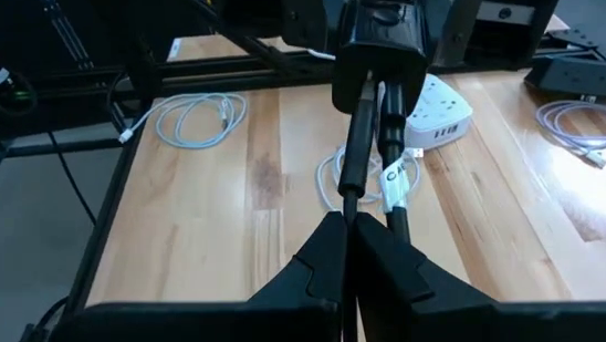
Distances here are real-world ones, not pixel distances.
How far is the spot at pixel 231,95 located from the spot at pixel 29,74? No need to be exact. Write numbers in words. Thirty-four centimetres
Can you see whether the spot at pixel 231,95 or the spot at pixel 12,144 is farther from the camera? The spot at pixel 12,144
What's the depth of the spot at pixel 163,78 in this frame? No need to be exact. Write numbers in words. Sixty centimetres
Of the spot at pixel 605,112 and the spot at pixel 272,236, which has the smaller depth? The spot at pixel 272,236
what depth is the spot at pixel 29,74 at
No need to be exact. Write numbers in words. Sixty-one centimetres
